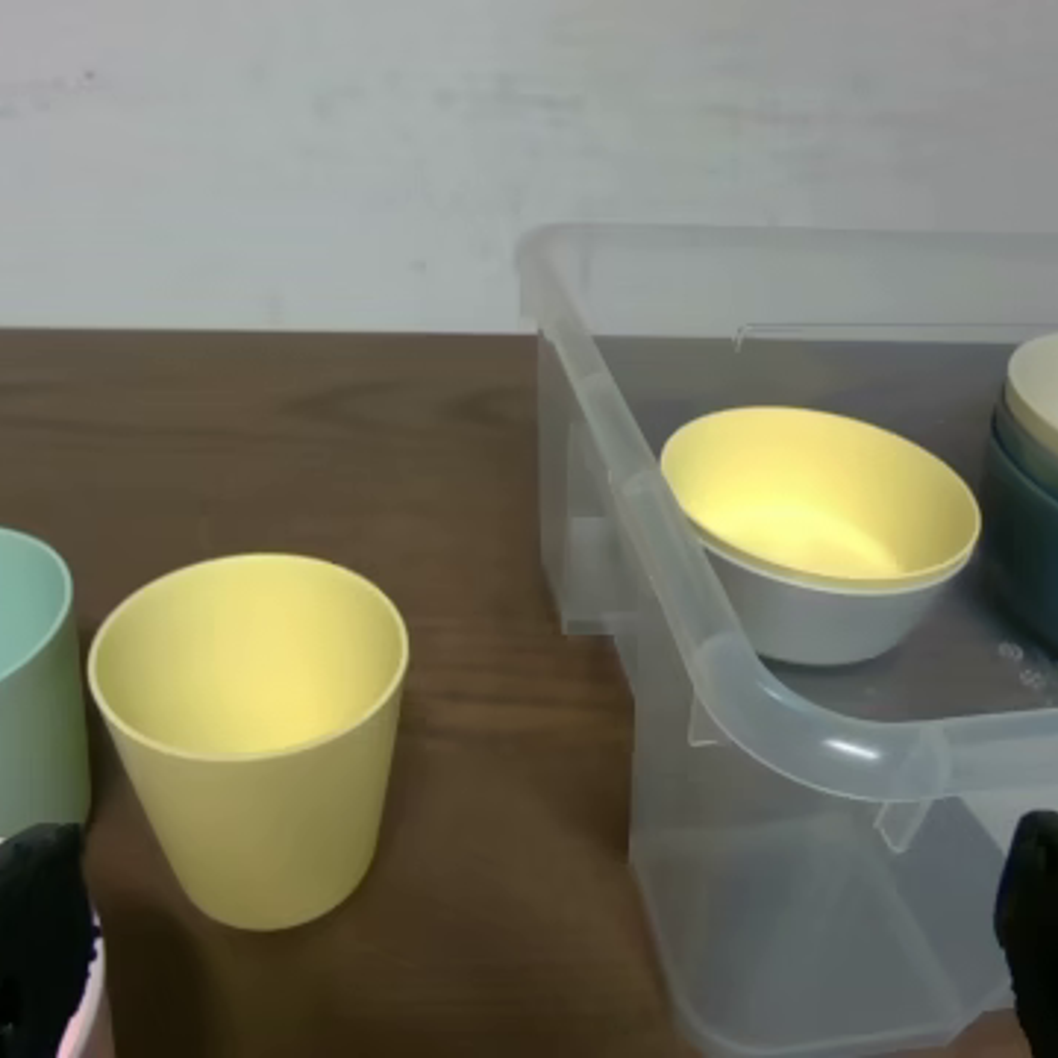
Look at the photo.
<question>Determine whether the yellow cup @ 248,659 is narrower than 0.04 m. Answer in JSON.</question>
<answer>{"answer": false}</answer>
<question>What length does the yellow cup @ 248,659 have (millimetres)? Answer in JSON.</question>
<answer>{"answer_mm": 100}</answer>
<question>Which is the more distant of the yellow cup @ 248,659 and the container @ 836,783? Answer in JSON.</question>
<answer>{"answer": "yellow cup"}</answer>
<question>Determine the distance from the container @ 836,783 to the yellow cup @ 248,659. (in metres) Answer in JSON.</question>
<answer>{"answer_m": 0.178}</answer>
